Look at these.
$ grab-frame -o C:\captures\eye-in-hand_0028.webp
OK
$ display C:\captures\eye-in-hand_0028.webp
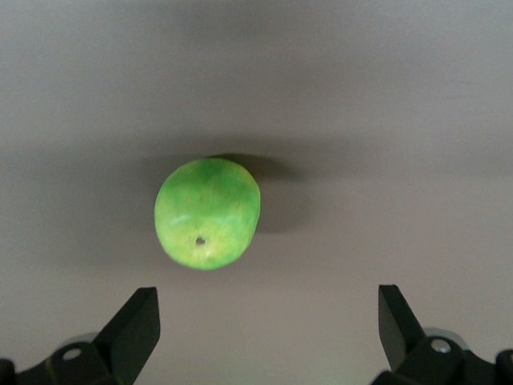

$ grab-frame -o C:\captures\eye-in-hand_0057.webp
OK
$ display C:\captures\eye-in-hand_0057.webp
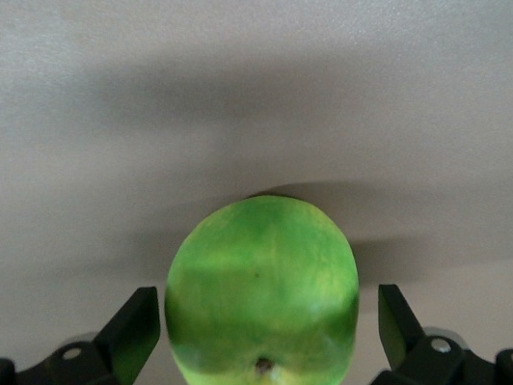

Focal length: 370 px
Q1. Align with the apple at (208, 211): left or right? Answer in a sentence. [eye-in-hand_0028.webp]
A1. Relative to my fingers, the apple at (208, 211) is on my left.

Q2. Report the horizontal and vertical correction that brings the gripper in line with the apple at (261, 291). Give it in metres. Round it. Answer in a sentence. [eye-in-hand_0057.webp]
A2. Centering the claw on the apple at (261, 291) means moving it 0.00 meters left and 0.02 meters up.

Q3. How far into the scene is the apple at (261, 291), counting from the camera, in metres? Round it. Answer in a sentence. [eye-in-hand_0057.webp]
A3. The distance from the camera to the apple at (261, 291) comes out to 0.12 meters.

